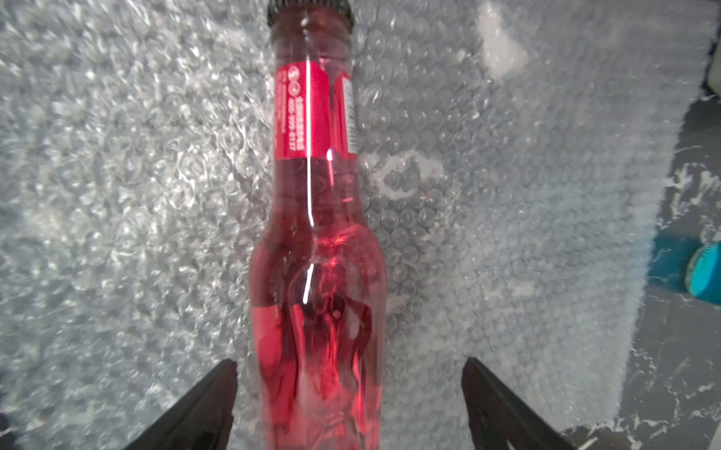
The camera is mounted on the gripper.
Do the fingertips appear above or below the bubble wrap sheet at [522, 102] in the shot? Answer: below
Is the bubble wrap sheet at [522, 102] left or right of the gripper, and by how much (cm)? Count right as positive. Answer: +9.8
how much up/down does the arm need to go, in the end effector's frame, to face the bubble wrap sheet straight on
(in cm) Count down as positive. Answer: -8.4
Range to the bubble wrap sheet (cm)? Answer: 14.6
